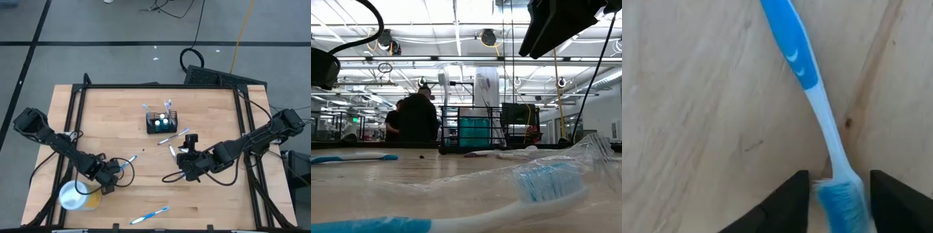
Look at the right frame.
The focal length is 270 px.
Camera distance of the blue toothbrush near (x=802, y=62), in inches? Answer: That's 3.4 in.
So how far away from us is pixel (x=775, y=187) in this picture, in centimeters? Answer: Looks like 9.8 cm.
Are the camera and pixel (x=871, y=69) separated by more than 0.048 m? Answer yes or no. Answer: Yes
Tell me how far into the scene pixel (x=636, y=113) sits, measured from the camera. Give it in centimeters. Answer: It's 9.8 cm away.
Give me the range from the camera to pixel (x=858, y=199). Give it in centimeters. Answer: It's roughly 9.2 cm from the lens.
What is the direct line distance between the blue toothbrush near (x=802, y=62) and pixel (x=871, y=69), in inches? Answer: Estimated: 0.9 in.
